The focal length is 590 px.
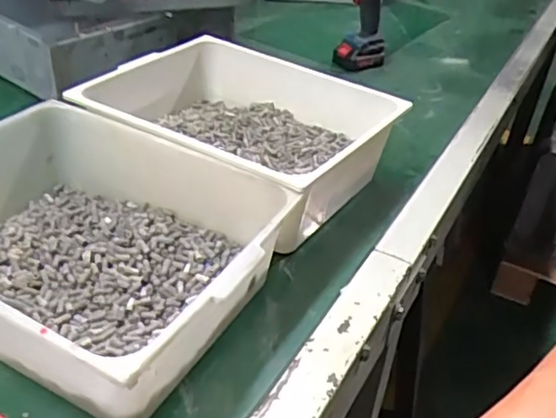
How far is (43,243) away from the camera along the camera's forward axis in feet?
2.120

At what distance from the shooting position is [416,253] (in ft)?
2.300

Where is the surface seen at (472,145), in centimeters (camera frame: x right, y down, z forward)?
(30.4, -10.0, 91.7)

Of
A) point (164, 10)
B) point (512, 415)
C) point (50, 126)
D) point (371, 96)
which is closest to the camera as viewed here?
point (512, 415)

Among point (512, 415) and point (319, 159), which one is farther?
point (319, 159)

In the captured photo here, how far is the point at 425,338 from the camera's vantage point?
1732 millimetres

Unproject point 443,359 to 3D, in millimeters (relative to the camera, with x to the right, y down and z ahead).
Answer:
(492, 447, 1741)

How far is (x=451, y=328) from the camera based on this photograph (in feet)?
5.657

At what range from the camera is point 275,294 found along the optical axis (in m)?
0.635

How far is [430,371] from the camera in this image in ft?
5.720

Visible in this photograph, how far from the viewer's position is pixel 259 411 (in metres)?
0.505

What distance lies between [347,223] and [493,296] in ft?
3.598

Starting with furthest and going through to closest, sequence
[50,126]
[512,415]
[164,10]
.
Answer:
[164,10]
[50,126]
[512,415]

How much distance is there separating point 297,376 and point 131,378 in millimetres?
185

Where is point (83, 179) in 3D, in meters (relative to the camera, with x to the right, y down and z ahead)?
(-0.245, -0.037, 0.737)

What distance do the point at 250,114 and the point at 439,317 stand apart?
109.4 cm

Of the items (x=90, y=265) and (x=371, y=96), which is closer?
(x=90, y=265)

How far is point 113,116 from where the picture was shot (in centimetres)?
70.7

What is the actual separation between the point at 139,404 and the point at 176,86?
54.7 cm

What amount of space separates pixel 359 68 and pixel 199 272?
2.414 feet

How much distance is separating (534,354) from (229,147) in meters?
1.251

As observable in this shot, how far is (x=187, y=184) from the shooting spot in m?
0.664

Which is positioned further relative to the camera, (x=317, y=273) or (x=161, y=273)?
(x=317, y=273)
